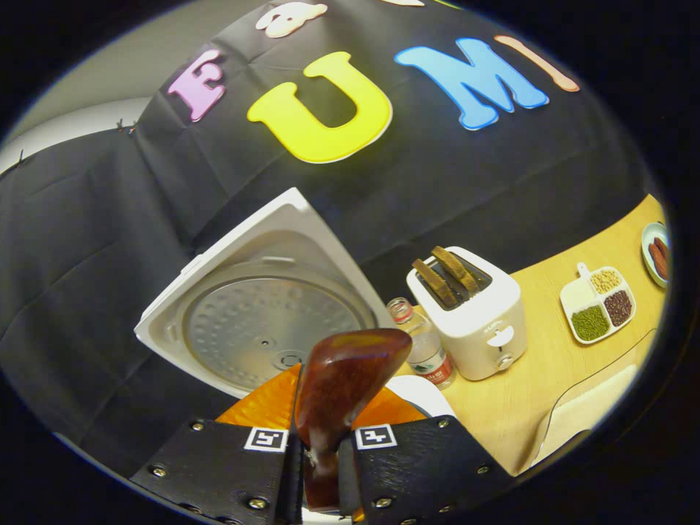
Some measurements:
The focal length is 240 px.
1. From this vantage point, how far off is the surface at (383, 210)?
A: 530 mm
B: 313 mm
A
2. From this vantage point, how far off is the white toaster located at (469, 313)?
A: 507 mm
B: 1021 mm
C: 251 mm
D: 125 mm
C
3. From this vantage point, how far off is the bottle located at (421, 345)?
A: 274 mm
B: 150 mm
A
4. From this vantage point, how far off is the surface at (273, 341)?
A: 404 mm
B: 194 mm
B
